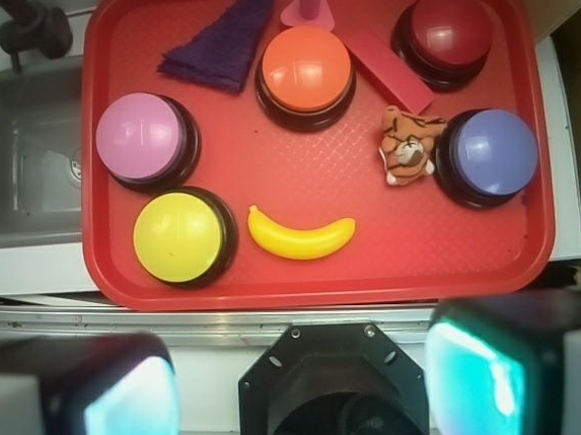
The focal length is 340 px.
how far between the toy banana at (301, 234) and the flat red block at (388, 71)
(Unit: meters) In the real scene, the toy banana at (301, 234) and the flat red block at (388, 71) are separated by 0.158 m, point to point.
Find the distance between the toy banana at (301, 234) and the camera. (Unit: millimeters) The distance from the camera to the toy banana at (301, 234) is 275 mm.
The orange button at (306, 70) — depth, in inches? Seen from the camera, the orange button at (306, 70) lies at a depth of 10.1 in.
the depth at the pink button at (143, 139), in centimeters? In this image, the depth of the pink button at (143, 139) is roughly 25.7 cm.
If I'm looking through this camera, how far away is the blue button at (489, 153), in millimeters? The blue button at (489, 153) sits 258 mm from the camera.
